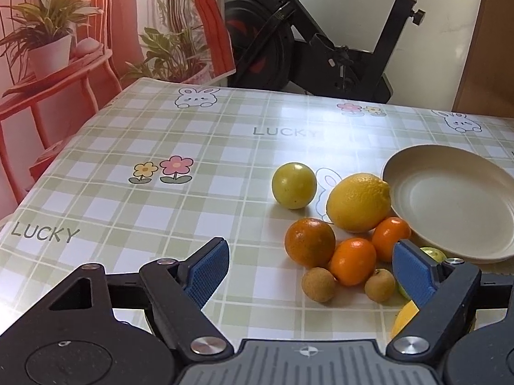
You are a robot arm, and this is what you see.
[request] The yellow-green fruit located at [294, 181] and the exercise bike: which is further from the camera?
A: the exercise bike
B: the yellow-green fruit
[reply] A: the exercise bike
[request] gripper aperture needed for the yellow-green fruit located at [294, 181]?
A: 0.079 m
B: 0.044 m
[reply] B: 0.044 m
[request] Can you tell how far the plate located at [463, 204] is from the camera?
A: 0.657 m
B: 0.378 m
[reply] B: 0.378 m
